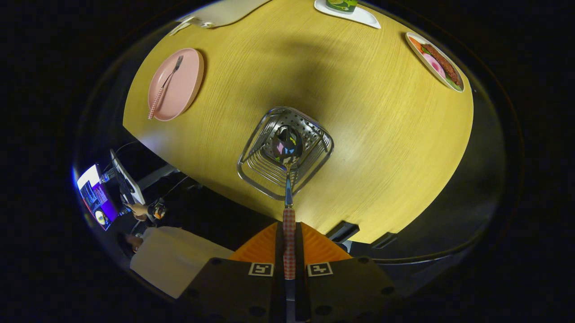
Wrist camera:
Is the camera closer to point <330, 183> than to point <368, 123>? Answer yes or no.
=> no
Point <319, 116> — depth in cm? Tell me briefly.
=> Looks like 21.0 cm.
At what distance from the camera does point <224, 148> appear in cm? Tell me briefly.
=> I'd estimate 26.0 cm.
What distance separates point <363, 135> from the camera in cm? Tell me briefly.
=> Its depth is about 21.0 cm.
